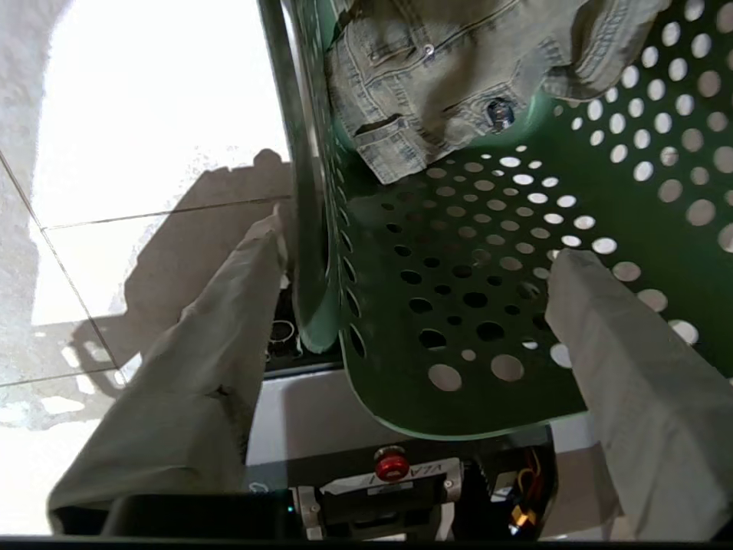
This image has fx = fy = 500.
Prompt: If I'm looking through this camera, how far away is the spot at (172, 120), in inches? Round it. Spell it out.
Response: Nineteen inches.

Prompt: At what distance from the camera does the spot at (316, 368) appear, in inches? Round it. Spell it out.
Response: Thirteen inches.

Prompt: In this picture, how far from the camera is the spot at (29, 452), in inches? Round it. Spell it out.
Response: Twenty-nine inches.

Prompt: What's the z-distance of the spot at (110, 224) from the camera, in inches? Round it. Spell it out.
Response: Twenty-one inches.

